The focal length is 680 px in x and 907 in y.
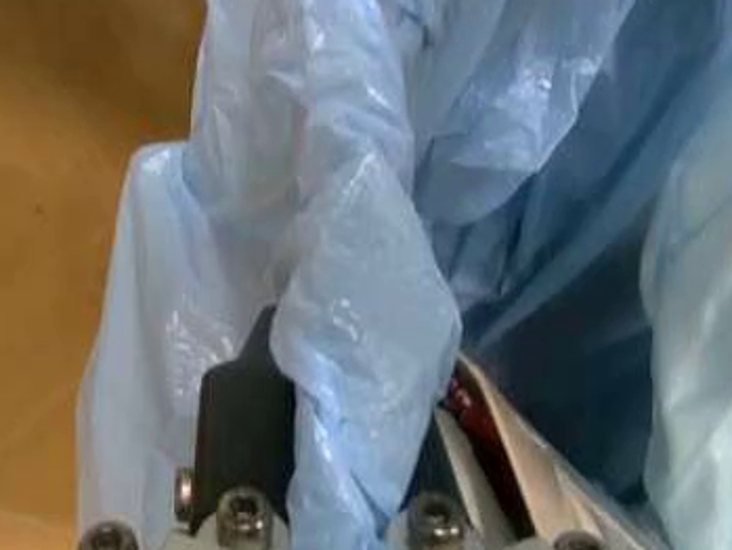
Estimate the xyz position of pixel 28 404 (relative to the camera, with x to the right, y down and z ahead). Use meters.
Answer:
(-0.449, 0.128, 0.844)

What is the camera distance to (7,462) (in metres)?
0.804

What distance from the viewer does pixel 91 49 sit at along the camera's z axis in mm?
1089

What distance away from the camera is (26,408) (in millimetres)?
840

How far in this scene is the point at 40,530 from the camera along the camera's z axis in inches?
31.53

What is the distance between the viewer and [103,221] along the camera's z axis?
997mm

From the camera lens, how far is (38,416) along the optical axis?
0.846 metres

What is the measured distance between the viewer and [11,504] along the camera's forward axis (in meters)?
0.791

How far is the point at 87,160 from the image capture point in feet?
3.332

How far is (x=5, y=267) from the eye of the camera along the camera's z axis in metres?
0.887
